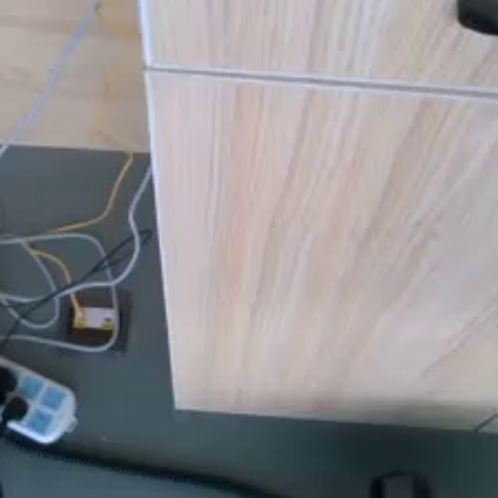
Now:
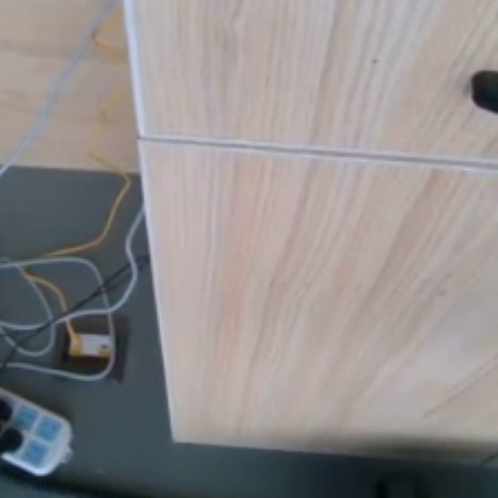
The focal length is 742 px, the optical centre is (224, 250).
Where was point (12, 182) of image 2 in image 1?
[17, 160]
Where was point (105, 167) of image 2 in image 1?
[108, 144]
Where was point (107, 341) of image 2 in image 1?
[110, 314]
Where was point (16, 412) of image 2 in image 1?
[21, 382]
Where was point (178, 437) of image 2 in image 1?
[180, 404]
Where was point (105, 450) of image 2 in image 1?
[109, 419]
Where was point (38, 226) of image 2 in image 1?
[43, 203]
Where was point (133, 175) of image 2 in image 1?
[135, 149]
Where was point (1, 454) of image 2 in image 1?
[6, 423]
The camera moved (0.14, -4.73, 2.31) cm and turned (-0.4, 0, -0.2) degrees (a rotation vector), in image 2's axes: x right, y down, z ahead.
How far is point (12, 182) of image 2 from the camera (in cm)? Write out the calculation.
In image 1: (17, 160)
Lens distortion: small
With the camera's turn undone = (17, 160) rotated by (0.4, 0, 0.2) degrees = (17, 154)
Disparity in y = 154 − 182 = -28 px
Pixels from centre = 154 − 250 = -96 px
Depth = (focal length × move down − pixels from centre × move ahead) / disparity = (742 × (-4.73) − (-96) × 2.31) / (-28) = (-3509.66 − (-221.76)) / (-28) = -3287.9 / (-28) = 117.4 cm
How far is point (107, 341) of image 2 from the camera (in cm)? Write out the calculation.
In image 1: (110, 314)
Lens distortion: small
With the camera's turn undone = (110, 314) rotated by (0.4, 0, 0.2) degrees = (110, 308)
Disparity in y = 308 − 341 = -33 px
Pixels from centre = 308 − 250 = 58 px
Depth = (focal length × move down − pixels from centre × move ahead) / disparity = (742 × (-4.73) − 58 × 2.31) / (-33) = (-3509.66 − 133.98) / (-33) = -3643.64 / (-33) = 110.4 cm
